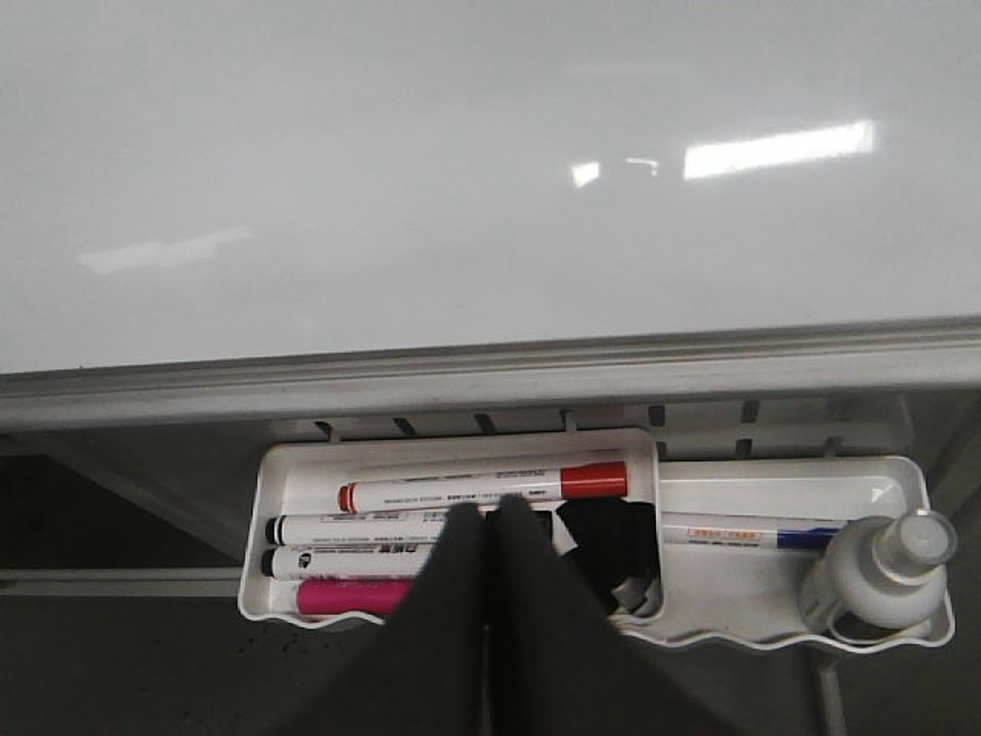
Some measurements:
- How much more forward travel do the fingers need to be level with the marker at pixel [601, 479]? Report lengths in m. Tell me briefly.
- 0.209 m.
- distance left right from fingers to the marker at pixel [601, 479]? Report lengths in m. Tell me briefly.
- Approximately 0.052 m to the right.
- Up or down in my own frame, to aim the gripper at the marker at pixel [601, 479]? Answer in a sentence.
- Go down.
